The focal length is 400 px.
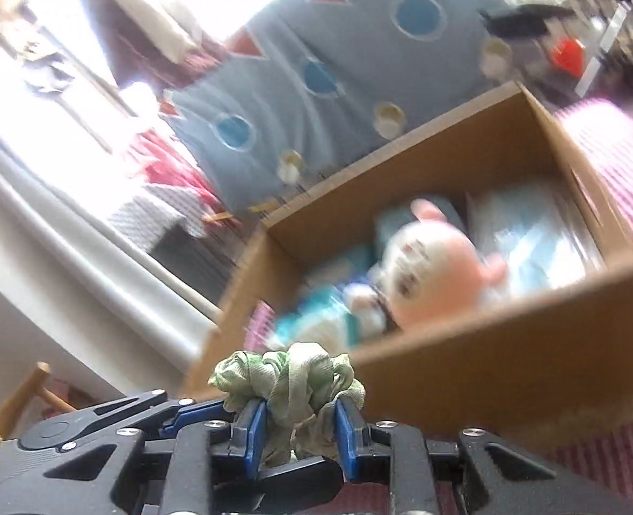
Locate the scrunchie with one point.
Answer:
(293, 379)

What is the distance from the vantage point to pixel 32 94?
1440 millimetres

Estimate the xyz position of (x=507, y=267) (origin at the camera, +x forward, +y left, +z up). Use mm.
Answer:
(296, -152, -4)

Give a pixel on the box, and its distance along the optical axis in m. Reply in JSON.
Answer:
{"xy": [519, 352], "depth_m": 0.188}

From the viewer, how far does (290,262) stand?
1.819 feet

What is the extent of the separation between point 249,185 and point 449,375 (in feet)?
6.647

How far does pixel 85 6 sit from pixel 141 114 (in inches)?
44.36

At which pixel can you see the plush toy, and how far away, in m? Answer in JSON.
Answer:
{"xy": [433, 277], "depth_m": 0.309}

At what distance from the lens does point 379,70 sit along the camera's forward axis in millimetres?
1592

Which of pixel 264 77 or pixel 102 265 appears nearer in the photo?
pixel 102 265

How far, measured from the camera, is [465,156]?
1.332 ft

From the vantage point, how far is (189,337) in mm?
1301

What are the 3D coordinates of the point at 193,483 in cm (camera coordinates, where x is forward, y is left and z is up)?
(6.8, 2.4, -4.4)

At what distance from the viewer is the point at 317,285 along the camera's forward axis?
20.48 inches

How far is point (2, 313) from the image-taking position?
1.020 meters

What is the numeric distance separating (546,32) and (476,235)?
3.410 ft

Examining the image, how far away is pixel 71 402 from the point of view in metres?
1.234

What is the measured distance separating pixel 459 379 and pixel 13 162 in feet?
4.750

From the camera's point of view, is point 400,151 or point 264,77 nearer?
point 400,151
